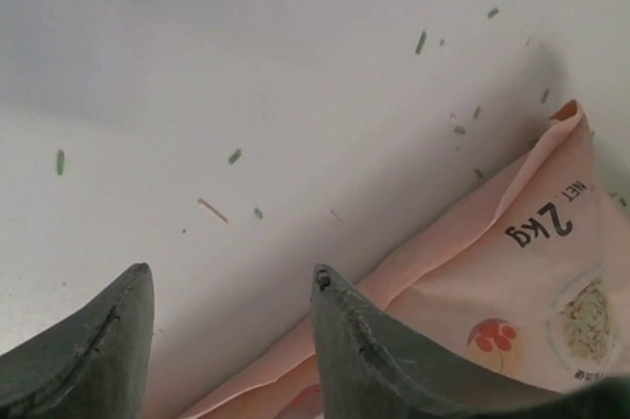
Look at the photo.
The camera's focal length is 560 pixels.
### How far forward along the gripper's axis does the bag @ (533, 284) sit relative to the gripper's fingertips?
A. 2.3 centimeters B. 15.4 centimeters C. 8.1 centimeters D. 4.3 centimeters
D. 4.3 centimeters

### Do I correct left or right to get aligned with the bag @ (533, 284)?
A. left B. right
B. right

